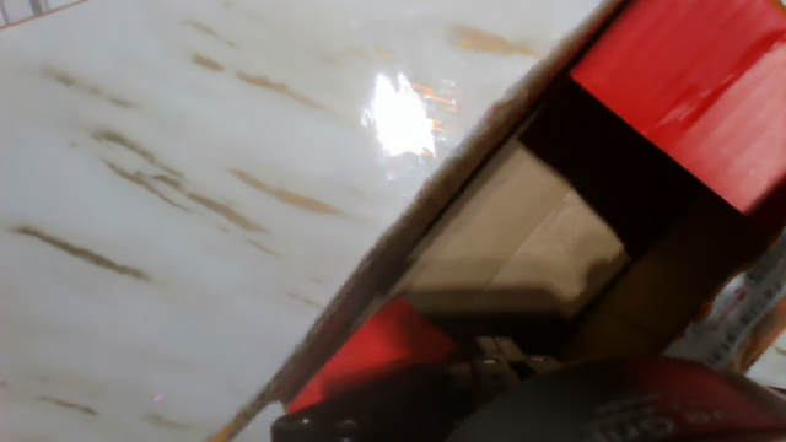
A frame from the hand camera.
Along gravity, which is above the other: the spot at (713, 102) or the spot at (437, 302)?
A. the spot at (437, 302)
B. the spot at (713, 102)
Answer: B
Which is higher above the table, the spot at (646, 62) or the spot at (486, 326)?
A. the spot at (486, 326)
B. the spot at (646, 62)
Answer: B
